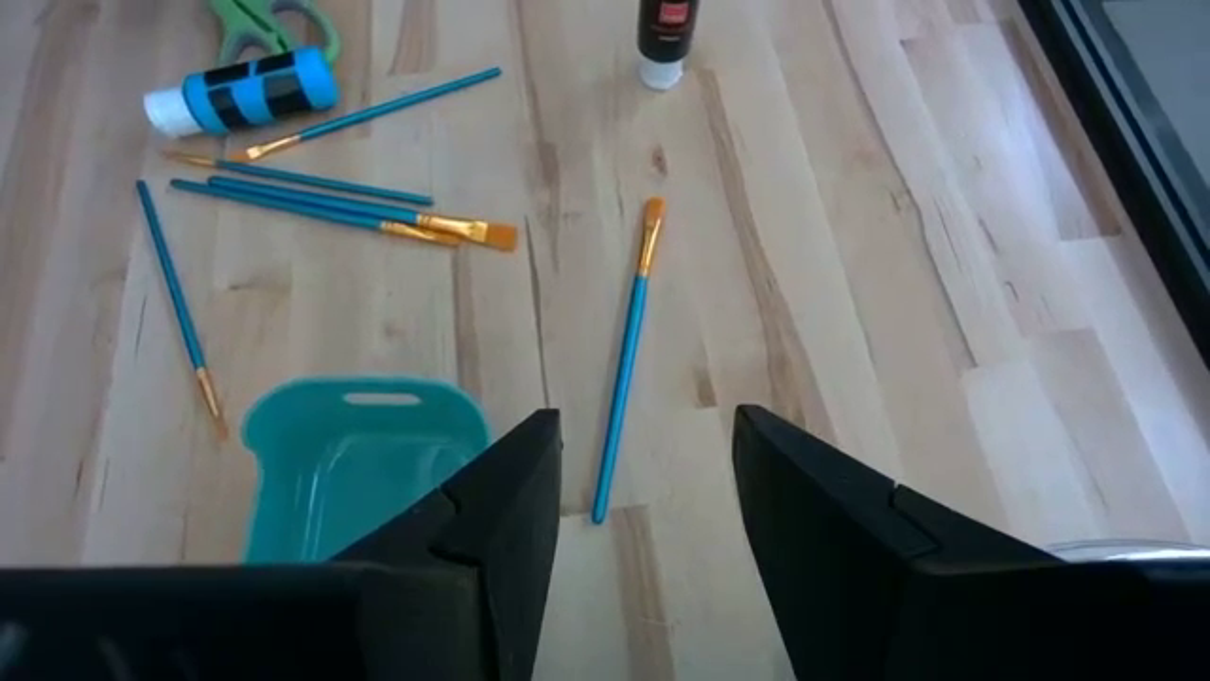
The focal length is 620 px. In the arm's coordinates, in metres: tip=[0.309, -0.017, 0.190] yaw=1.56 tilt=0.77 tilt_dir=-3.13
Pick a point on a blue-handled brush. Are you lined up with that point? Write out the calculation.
Blue-handled brush: pixel (653, 216)
Where the gripper would land, going straight down: (633, 540)
Error right in the picture ~ 0.015 m
Error up in the picture ~ 0.178 m
Picture right, in the arm's axes = (cos(yaw), sin(yaw)) = (cos(1.56), sin(1.56)) = (0.011, 1.000)
Picture up, in the arm's axes = (-sin(yaw), cos(yaw)) = (-1.000, 0.011)
Move = error right * picture right + error up * picture up = 0.015 * (0.011, 1.000) + 0.178 * (-1.000, 0.011) = (-0.178, 0.017) m
Goal = tip + move = (0.309, -0.017) + (-0.178, 0.017) = (0.131, 0.000) m
Distance to move = sqrt((-0.178)**2 + 0.017**2) = 0.179 m
Lined up (within 0.02 m)? 0.179 >= 0.02, so no
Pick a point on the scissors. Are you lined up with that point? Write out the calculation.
Scissors: pixel (254, 29)
Where the gripper would land, going straight down: (633, 540)
Error right in the picture ~ -0.241 m
Error up in the picture ~ 0.315 m
Picture right, in the arm's axes = (cos(yaw), sin(yaw)) = (cos(1.56), sin(1.56)) = (0.011, 1.000)
Picture up, in the arm's axes = (-sin(yaw), cos(yaw)) = (-1.000, 0.011)
Move = error right * picture right + error up * picture up = -0.241 * (0.011, 1.000) + 0.315 * (-1.000, 0.011) = (-0.318, -0.238) m
Goal = tip + move = (0.309, -0.017) + (-0.318, -0.238) = (-0.009, -0.255) m
Distance to move = sqrt((-0.318)**2 + (-0.238)**2) = 0.397 m
Lined up (within 0.02 m)? 0.397 >= 0.02, so no
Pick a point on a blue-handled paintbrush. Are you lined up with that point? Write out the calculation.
Blue-handled paintbrush: pixel (140, 186)
Where the gripper would land, going straight down: (633, 540)
Error right in the picture ~ -0.282 m
Error up in the picture ~ 0.194 m
Picture right, in the arm's axes = (cos(yaw), sin(yaw)) = (cos(1.56), sin(1.56)) = (0.011, 1.000)
Picture up, in the arm's axes = (-sin(yaw), cos(yaw)) = (-1.000, 0.011)
Move = error right * picture right + error up * picture up = -0.282 * (0.011, 1.000) + 0.194 * (-1.000, 0.011) = (-0.197, -0.280) m
Goal = tip + move = (0.309, -0.017) + (-0.197, -0.280) = (0.112, -0.297) m
Distance to move = sqrt((-0.197)**2 + (-0.280)**2) = 0.342 m
Lined up (within 0.02 m)? 0.342 >= 0.02, so no
